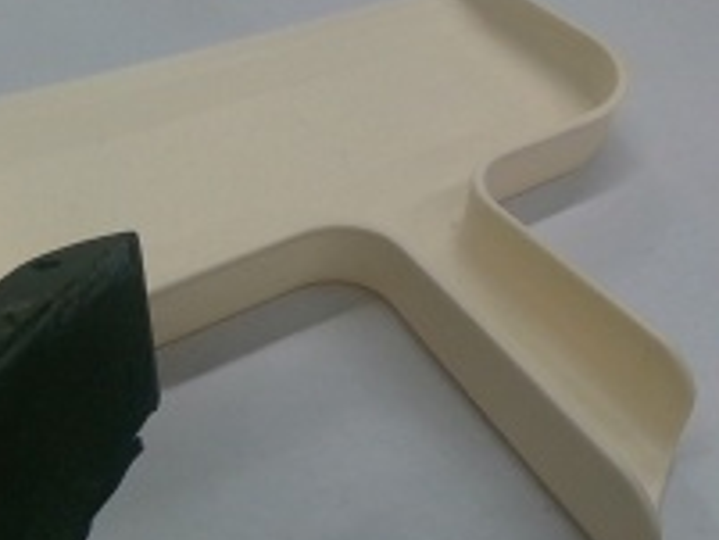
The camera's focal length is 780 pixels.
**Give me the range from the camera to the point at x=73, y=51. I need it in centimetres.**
around 23.7 cm

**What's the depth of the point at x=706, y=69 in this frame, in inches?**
around 9.5 in

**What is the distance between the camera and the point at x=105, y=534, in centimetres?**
around 13.2 cm

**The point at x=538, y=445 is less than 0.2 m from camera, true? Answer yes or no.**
yes

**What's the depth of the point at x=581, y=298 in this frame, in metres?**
around 0.145 m

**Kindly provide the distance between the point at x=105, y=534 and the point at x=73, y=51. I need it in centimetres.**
around 15.6 cm

